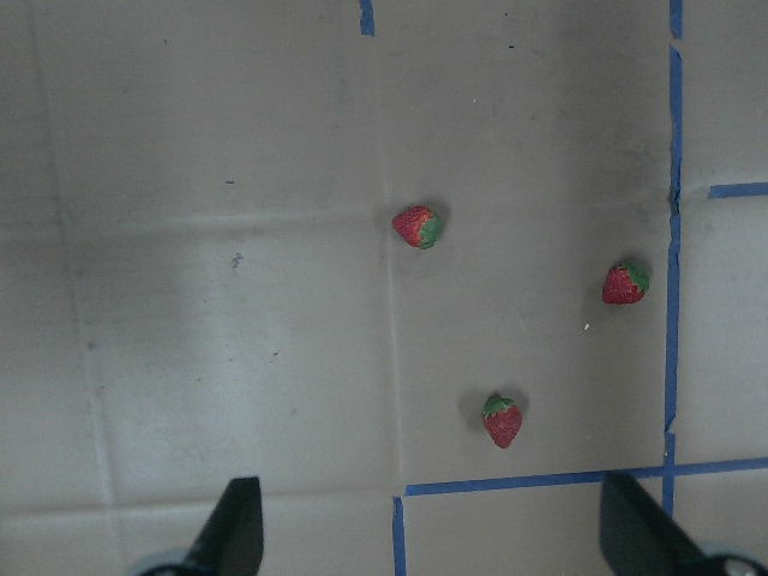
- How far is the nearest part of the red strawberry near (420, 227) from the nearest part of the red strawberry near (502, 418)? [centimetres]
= 13.9
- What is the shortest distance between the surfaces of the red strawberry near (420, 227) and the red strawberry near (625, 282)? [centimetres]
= 13.7
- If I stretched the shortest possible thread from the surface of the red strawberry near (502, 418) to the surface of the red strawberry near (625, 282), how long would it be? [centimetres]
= 10.9
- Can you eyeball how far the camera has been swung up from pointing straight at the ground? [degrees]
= 9
